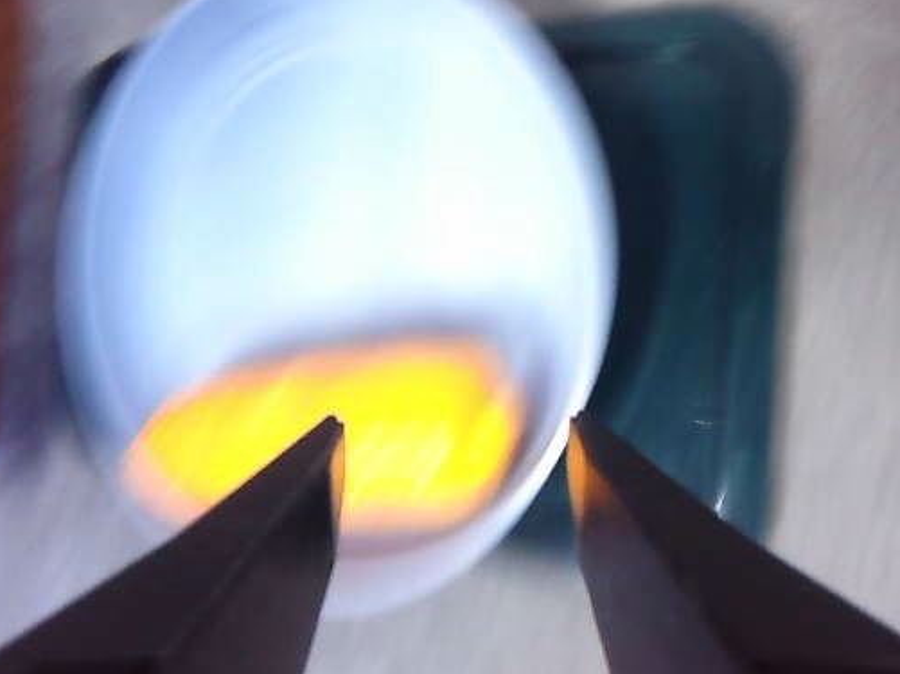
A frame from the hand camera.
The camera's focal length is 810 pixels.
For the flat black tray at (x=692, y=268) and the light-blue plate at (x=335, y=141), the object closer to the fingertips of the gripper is the flat black tray.
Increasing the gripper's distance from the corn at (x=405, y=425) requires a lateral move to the right.
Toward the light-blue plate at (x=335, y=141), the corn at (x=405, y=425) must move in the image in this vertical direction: up.
